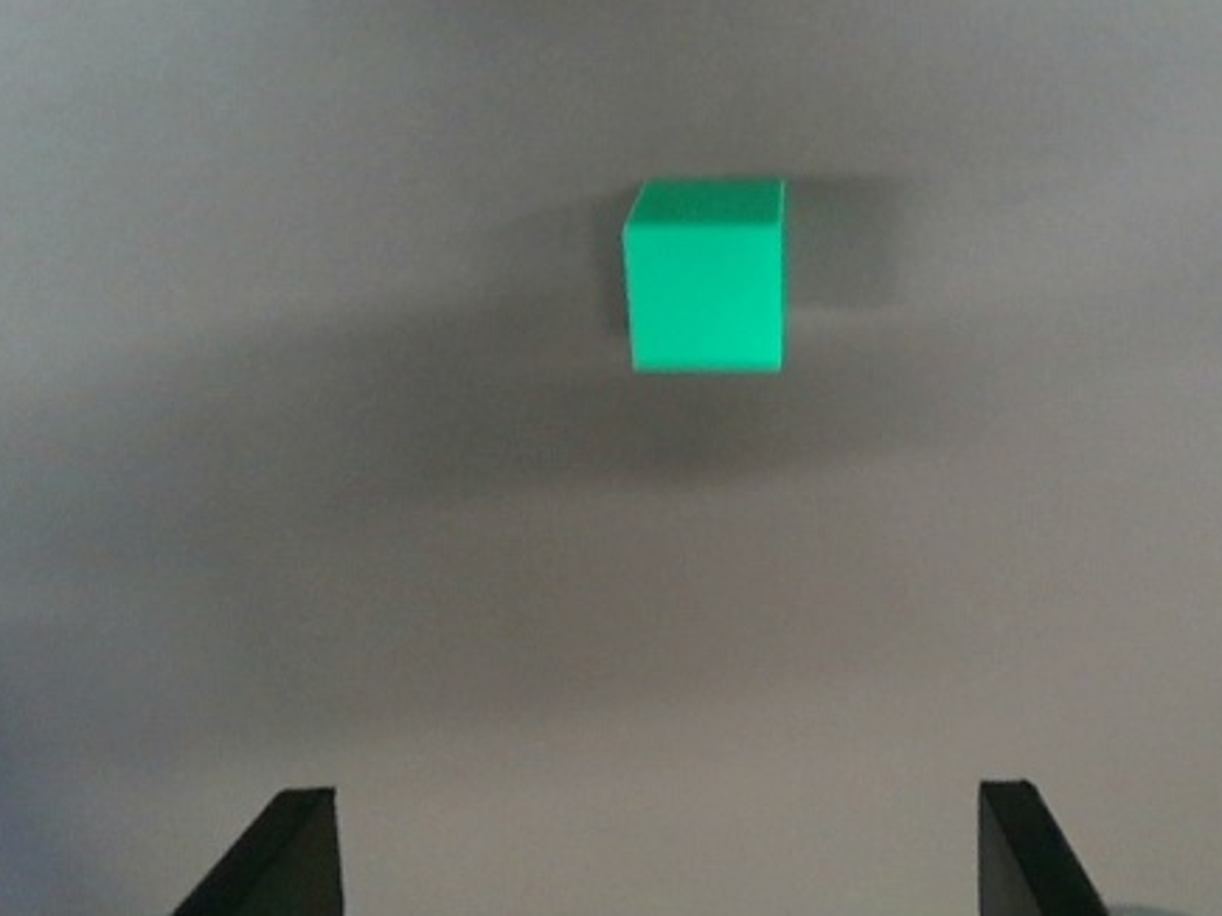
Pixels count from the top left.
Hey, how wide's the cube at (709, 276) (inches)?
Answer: 1.5 in
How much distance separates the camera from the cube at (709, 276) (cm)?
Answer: 25.1 cm
